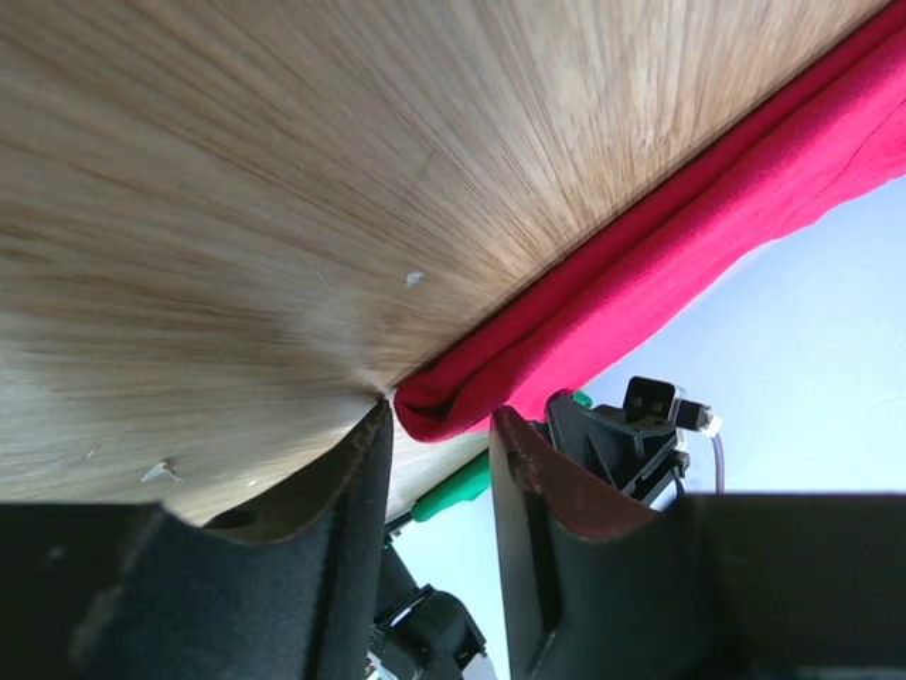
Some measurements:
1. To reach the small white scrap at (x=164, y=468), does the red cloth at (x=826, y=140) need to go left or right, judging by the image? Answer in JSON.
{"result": "left"}
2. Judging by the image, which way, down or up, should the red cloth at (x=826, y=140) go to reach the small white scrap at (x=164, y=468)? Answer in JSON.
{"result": "down"}
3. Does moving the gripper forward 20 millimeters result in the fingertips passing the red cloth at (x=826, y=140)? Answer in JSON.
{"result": false}
